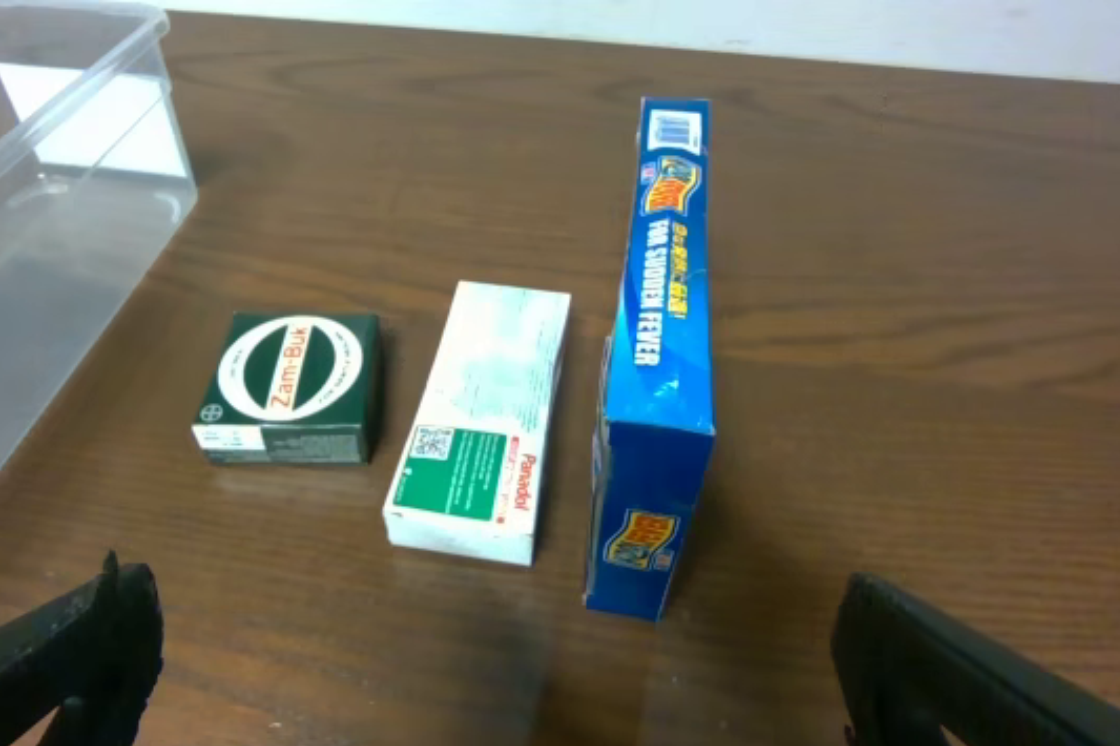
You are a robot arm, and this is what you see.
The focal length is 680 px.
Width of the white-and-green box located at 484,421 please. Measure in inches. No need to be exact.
2 inches
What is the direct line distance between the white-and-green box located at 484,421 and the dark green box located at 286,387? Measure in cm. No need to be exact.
8 centimetres
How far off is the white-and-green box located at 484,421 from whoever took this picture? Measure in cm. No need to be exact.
25 centimetres
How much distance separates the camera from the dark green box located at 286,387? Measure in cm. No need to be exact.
26 centimetres
